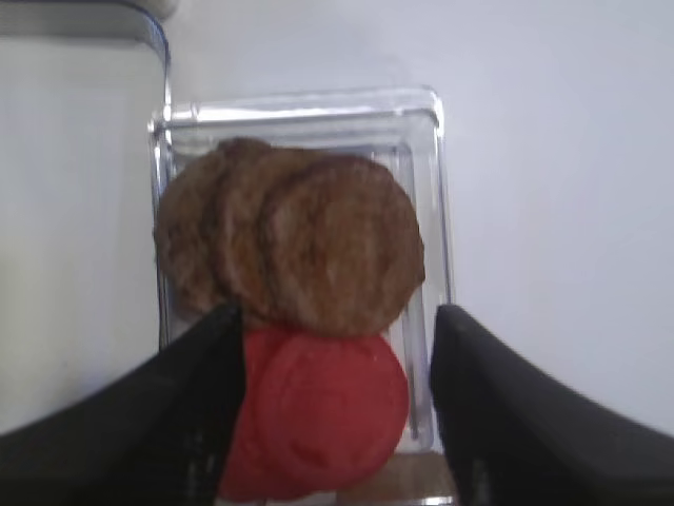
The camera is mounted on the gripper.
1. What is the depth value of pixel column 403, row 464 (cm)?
About 27.2 cm.
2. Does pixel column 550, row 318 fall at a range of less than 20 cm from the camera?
No.
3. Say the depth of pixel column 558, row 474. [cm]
5.7 cm, roughly.
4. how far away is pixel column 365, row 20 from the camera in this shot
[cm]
I'd say 28.2 cm.
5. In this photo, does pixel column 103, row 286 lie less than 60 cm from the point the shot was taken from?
Yes.
